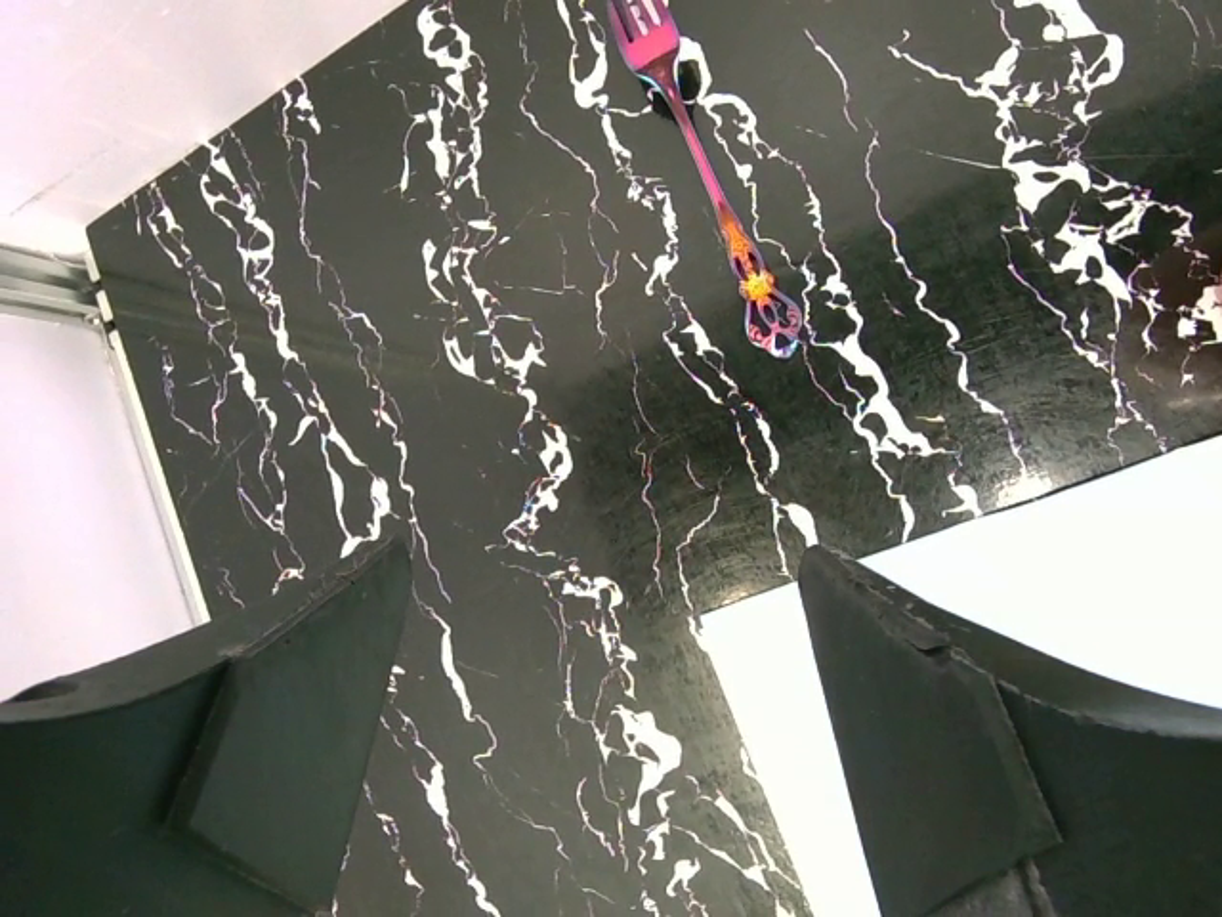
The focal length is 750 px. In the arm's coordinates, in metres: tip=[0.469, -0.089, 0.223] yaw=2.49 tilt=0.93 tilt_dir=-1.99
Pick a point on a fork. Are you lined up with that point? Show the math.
Fork: at (774, 323)
Going straight down, the gripper lands at: (742, 520)
Gap right in the picture ≈ 0.014 m
Gap up in the picture ≈ 0.090 m
Picture right, in the arm's axes = (cos(yaw), sin(yaw)) = (cos(2.49), sin(2.49)) = (-0.795, 0.606)
Picture up, in the arm's axes = (-sin(yaw), cos(yaw)) = (-0.606, -0.795)
Move = gap right * picture right + gap up * picture up = 0.014 * (-0.795, 0.606) + 0.090 * (-0.606, -0.795) = (-0.066, -0.063) m
New position = tip + move = (0.469, -0.089) + (-0.066, -0.063) = (0.403, -0.152) m
Length of the move = sqrt((-0.066)^2 + (-0.063)^2) = 0.091 m
Lined up (within 0.02 m)? 0.091 >= 0.02, so no
